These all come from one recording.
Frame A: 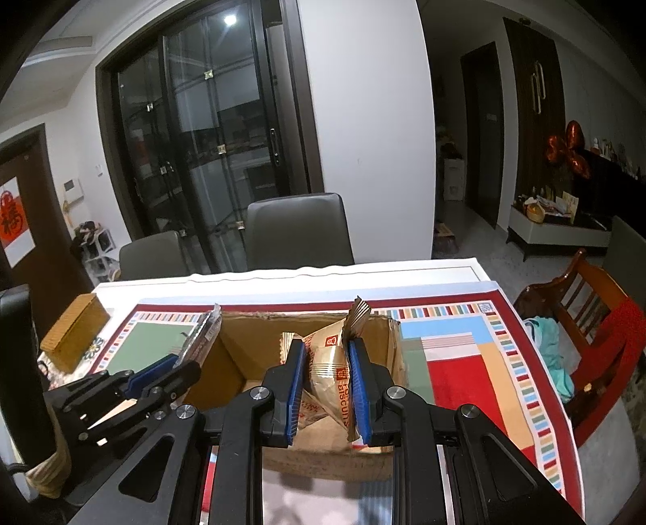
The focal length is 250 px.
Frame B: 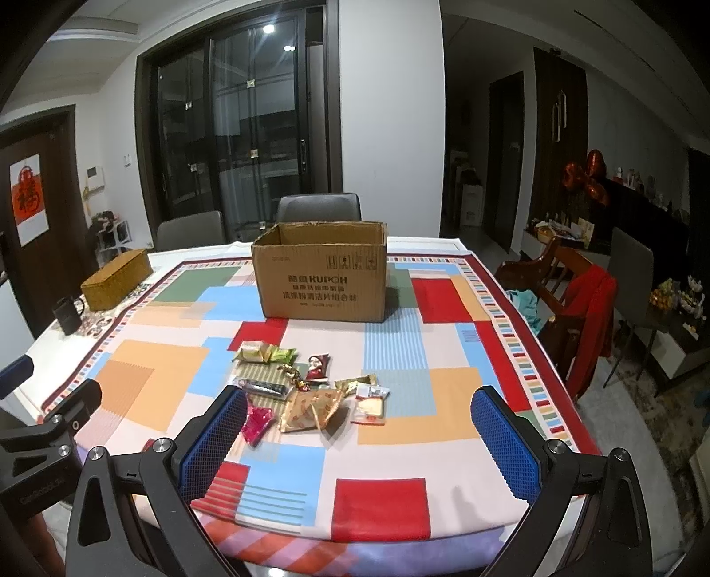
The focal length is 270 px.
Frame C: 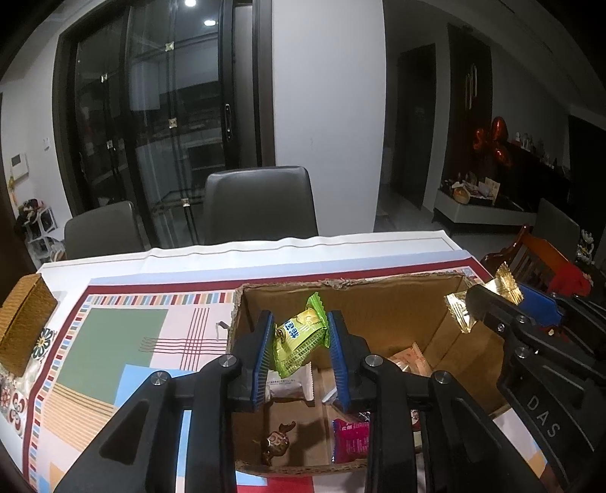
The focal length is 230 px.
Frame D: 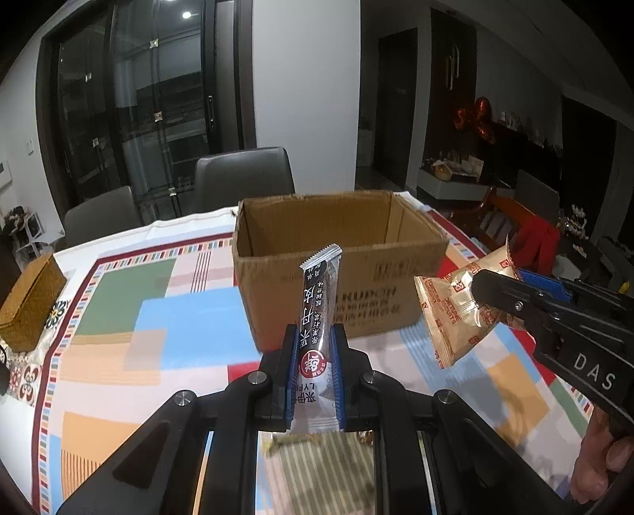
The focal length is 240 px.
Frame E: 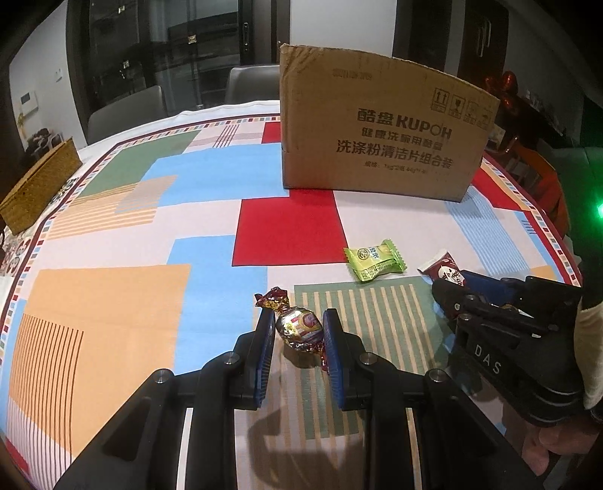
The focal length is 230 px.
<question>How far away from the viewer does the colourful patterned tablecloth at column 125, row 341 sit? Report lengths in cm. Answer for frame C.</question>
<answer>29.5 centimetres</answer>
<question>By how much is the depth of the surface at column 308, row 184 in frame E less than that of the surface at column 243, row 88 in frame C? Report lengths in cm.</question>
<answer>73.0 centimetres</answer>
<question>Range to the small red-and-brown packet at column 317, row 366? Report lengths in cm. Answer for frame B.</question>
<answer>38.5 centimetres</answer>
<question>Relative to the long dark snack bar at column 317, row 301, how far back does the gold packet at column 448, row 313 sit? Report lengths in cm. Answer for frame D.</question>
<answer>2.0 centimetres</answer>
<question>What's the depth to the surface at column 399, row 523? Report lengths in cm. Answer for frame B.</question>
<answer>20.4 centimetres</answer>
